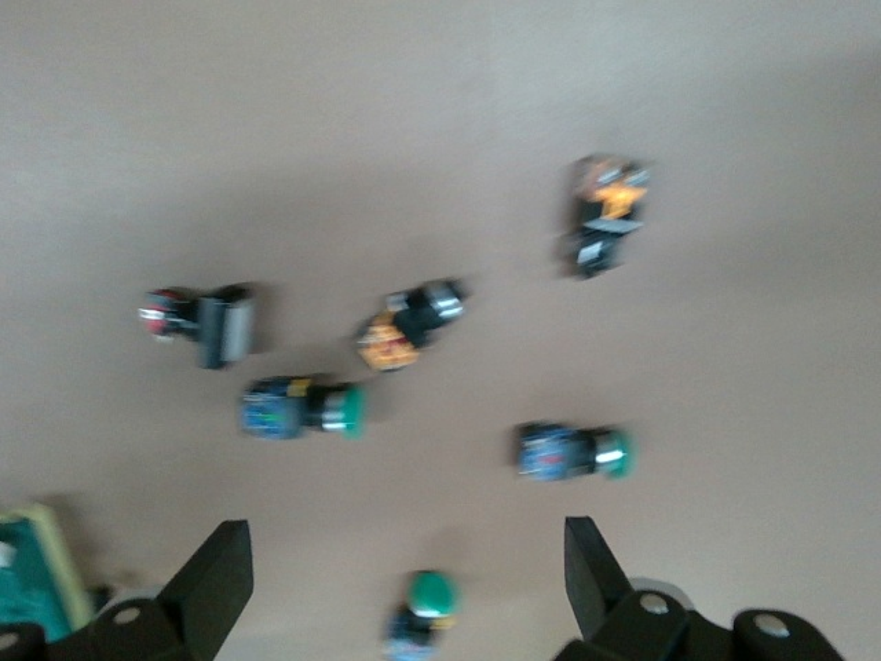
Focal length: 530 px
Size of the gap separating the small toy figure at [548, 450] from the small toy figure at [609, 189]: 115 mm
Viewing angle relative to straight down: 20 deg
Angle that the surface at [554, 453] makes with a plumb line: 78 deg
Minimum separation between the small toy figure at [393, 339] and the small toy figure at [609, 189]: 74 mm
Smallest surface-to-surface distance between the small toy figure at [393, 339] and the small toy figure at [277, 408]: 21 mm
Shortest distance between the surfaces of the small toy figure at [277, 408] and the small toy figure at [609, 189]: 166 mm
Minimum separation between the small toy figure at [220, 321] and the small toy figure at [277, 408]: 22 mm
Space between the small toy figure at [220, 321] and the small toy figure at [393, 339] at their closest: 70 mm
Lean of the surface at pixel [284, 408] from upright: 84 deg
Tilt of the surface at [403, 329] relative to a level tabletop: 1 deg
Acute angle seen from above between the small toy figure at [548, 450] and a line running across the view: 0 deg
